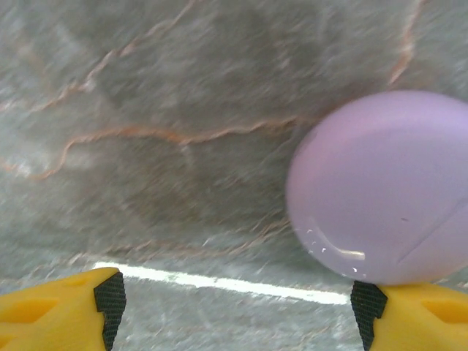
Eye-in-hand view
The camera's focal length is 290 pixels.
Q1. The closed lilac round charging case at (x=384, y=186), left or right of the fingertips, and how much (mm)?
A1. Just about 33 mm right.

